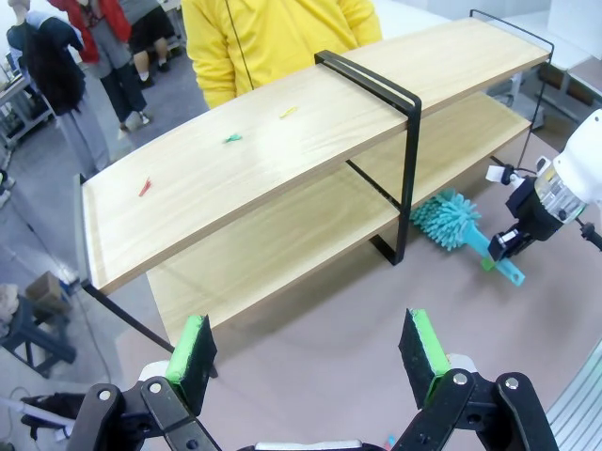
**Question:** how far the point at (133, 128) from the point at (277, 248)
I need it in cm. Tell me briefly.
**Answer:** Just about 289.8 centimeters.

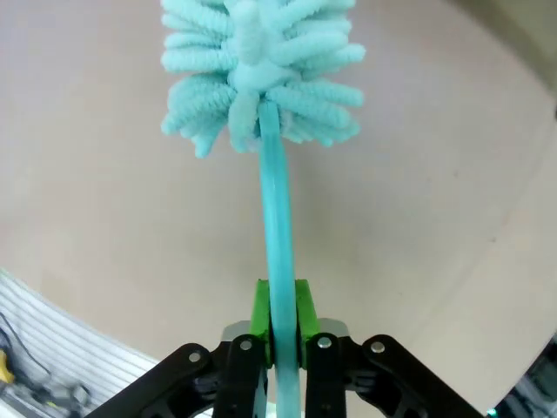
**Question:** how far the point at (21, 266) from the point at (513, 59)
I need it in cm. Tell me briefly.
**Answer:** Just about 54.2 centimeters.

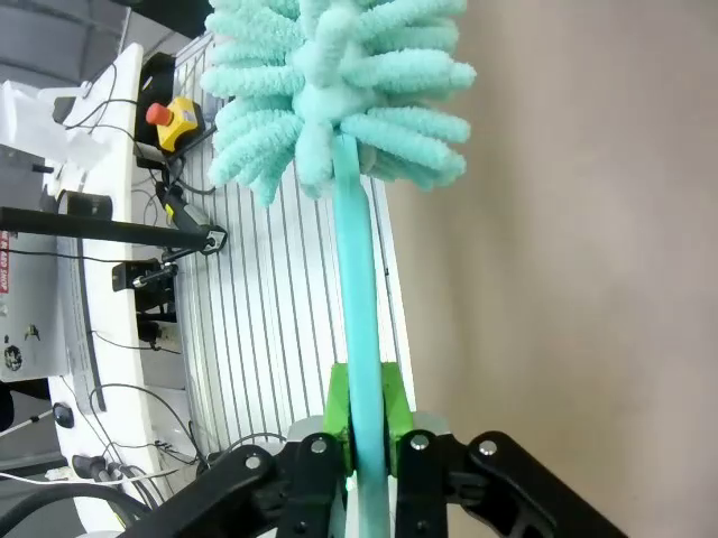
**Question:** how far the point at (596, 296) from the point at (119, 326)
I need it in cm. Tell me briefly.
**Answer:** Just about 70.9 centimeters.

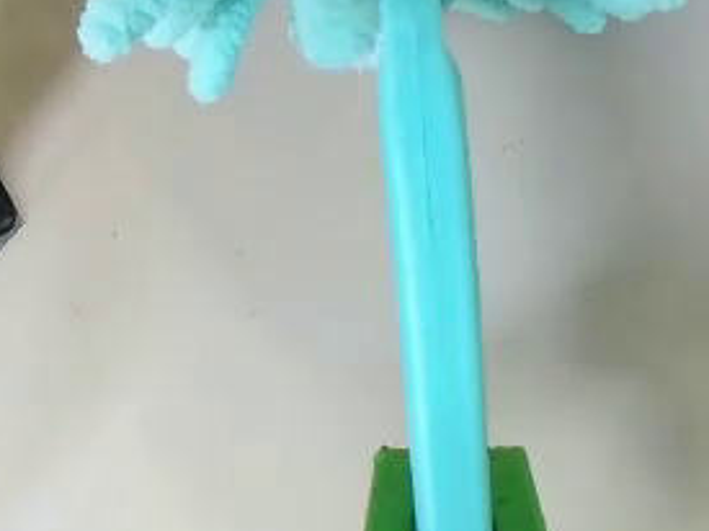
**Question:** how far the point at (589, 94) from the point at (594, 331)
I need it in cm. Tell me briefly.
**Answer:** Just about 5.0 centimeters.

